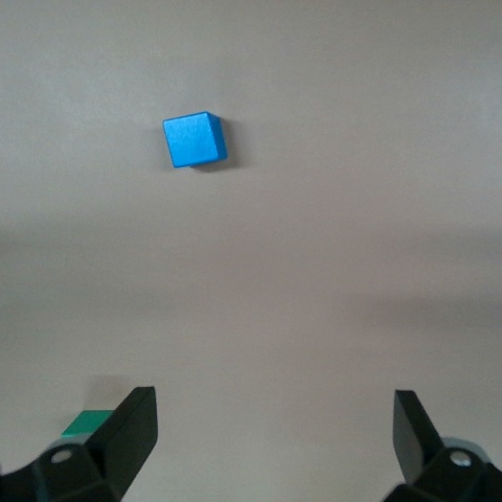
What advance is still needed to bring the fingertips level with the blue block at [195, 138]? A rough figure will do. 11 inches
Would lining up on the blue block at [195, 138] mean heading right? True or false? false
